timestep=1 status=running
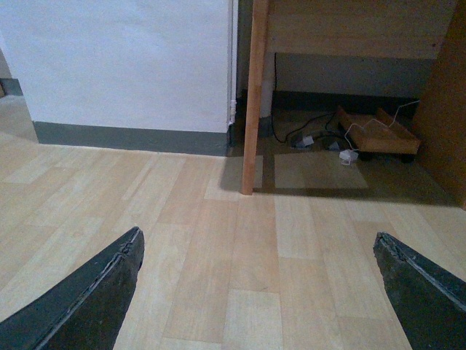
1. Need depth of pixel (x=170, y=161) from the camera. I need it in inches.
Looks like 47.4 inches.
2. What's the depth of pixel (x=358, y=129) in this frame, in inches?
Looks like 53.1 inches.
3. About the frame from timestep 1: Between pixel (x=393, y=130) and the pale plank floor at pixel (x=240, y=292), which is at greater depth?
The farther one is pixel (x=393, y=130).
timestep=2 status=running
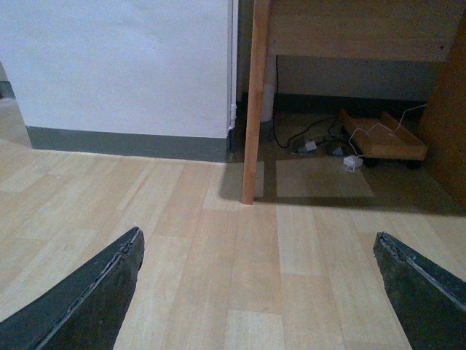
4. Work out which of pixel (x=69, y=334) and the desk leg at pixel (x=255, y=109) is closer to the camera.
Pixel (x=69, y=334), I think.
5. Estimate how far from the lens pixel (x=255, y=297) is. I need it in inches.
Its depth is about 26.5 inches.
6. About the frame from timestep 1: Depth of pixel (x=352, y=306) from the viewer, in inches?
About 25.8 inches.
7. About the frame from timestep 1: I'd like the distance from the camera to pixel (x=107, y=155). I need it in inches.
Depth: 49.0 inches.
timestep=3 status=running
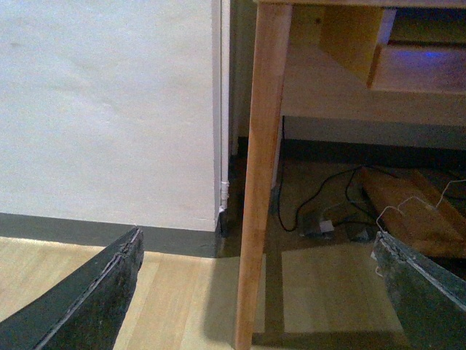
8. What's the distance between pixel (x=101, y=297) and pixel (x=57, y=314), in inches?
Looks like 0.5 inches.
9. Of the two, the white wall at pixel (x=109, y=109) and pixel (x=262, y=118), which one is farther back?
The white wall at pixel (x=109, y=109) is deeper.
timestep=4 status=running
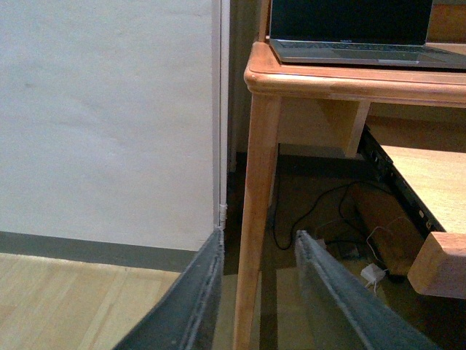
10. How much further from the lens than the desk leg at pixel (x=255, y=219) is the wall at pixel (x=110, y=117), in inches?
Roughly 9.8 inches farther from the camera.
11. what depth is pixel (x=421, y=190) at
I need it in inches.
Pixel (x=421, y=190) sits about 11.0 inches away.
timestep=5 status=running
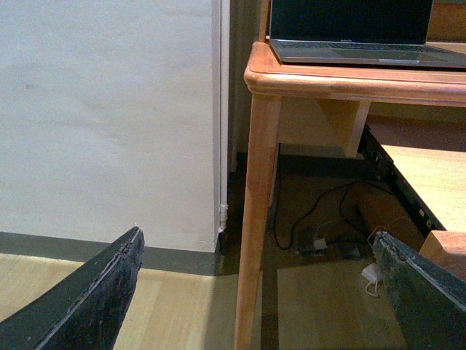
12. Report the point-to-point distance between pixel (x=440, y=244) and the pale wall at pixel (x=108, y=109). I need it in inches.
I get 28.0 inches.
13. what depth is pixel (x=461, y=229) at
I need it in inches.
Depth: 9.1 inches.
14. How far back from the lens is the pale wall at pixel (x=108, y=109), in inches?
Looks like 27.9 inches.
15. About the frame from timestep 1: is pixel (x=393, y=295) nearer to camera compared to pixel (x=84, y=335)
No
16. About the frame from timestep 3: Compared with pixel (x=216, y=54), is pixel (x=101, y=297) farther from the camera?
No
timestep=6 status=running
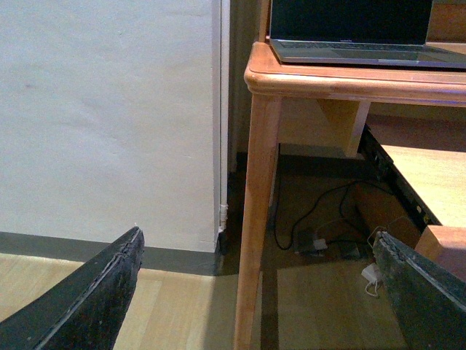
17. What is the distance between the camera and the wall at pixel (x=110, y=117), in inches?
I'd estimate 28.3 inches.
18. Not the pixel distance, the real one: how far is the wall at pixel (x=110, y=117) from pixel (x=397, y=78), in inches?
Just about 24.7 inches.
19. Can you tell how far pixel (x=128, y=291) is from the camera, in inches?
I'd estimate 3.5 inches.
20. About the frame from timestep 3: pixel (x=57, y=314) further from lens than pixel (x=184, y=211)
No
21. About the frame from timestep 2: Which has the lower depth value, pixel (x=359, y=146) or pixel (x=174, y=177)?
The nearer one is pixel (x=174, y=177).
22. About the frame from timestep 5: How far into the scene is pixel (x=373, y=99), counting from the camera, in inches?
13.3 inches or so.
